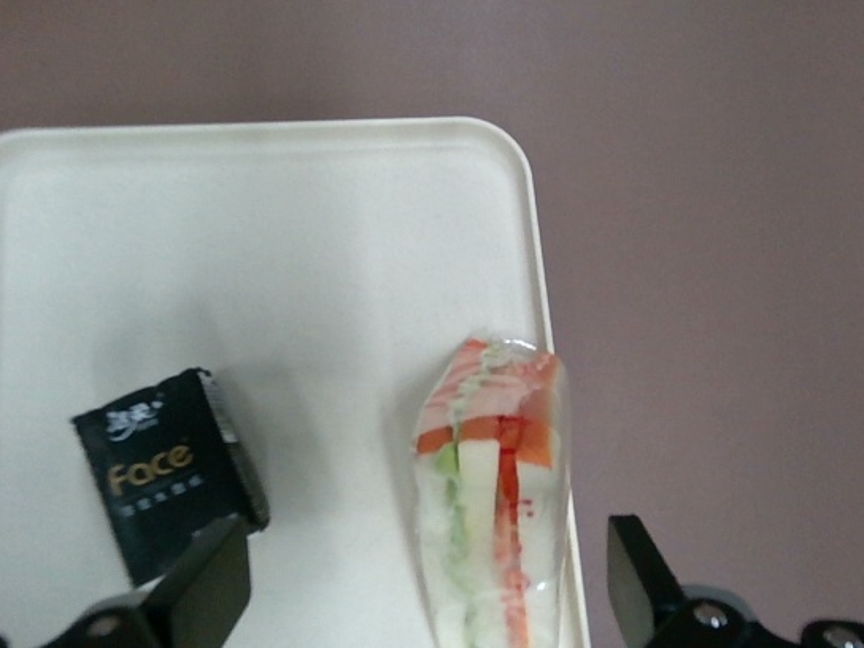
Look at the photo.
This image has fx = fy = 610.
**Is the small black packet near (172, 470) left or right of the robot hand?**
left

**For alignment with the sandwich near (491, 510), is a left correction of the hand required? (Y/N)**
N

**What would it take, sideways and vertically, for the arm to point at the tray near (275, 280)? (in inches) No need to be exact.**
3 inches to the left and 2 inches up

